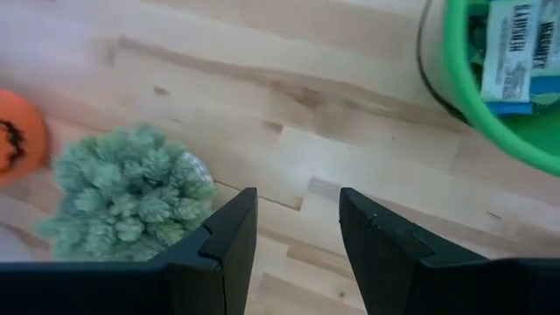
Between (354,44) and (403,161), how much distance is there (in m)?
0.13

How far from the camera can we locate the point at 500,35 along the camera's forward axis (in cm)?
19.8

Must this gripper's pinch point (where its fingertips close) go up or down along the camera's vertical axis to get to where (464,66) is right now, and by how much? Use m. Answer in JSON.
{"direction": "up", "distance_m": 0.064}

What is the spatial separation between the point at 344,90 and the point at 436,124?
0.09m

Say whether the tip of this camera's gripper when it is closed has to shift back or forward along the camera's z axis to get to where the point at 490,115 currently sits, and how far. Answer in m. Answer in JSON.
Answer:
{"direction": "forward", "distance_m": 0.037}

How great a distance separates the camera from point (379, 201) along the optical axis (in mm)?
297

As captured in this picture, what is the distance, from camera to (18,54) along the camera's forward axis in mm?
375

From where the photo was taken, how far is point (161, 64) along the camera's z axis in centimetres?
33.0

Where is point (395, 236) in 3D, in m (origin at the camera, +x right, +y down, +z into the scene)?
(0.029, 0.020, 0.069)

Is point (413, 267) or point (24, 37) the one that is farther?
point (24, 37)

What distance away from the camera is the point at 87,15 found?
0.34 metres

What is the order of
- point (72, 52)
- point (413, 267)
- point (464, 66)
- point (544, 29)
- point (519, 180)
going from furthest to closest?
1. point (72, 52)
2. point (519, 180)
3. point (544, 29)
4. point (464, 66)
5. point (413, 267)

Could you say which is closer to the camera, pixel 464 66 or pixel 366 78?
pixel 464 66

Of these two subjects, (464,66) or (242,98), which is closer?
(464,66)

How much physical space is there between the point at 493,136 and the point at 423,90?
0.14m

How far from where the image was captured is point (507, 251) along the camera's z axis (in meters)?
0.28

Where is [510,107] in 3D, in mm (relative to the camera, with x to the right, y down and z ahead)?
(167, -35, 204)

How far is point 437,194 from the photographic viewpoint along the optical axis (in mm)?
282

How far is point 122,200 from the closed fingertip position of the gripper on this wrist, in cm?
17.2

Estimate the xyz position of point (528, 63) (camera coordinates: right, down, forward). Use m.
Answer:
(0.174, -0.065, 0.197)

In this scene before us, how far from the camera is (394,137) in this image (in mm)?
284

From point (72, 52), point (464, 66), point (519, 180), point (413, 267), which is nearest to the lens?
point (413, 267)

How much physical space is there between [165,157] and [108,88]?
0.19 metres

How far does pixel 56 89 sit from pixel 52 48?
51 millimetres

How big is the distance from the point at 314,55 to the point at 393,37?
0.250ft

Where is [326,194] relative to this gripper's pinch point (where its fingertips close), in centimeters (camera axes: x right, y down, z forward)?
(4.1, 2.3, 19.9)

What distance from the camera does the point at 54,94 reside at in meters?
0.37
